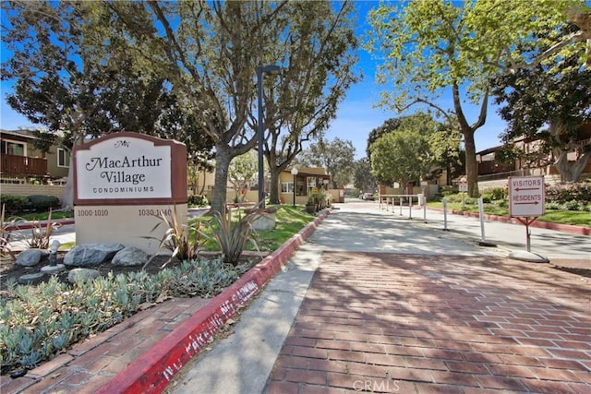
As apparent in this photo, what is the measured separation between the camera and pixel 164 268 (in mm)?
4879

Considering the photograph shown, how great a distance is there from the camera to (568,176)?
66.2ft

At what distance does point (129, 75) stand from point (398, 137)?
27.0 metres

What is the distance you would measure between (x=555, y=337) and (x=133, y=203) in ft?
21.2

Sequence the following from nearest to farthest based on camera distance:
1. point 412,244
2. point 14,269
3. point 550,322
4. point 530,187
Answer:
point 550,322, point 14,269, point 530,187, point 412,244

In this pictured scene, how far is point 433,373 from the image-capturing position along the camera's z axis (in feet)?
7.88

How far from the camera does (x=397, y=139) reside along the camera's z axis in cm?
3478

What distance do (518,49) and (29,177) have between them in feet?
98.2

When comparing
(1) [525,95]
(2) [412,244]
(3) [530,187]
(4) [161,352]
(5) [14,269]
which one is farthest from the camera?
(1) [525,95]

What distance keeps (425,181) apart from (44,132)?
122ft

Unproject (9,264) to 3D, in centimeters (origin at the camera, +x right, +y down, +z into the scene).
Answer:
(-485, 114, 530)

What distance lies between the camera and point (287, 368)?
98.0 inches

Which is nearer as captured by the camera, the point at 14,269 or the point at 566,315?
the point at 566,315

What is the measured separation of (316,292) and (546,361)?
2.49 meters

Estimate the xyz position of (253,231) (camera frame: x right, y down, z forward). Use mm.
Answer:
(-731, 595, 5441)

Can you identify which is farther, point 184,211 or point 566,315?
point 184,211

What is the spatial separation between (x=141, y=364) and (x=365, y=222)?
471 inches

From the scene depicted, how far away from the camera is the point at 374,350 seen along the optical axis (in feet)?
9.05

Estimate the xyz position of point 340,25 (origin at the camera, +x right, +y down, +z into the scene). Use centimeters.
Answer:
(198, -761, 1385)

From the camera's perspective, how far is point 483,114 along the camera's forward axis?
72.3ft

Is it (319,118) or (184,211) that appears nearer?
(184,211)

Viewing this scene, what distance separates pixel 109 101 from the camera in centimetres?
1753

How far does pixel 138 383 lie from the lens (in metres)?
2.06
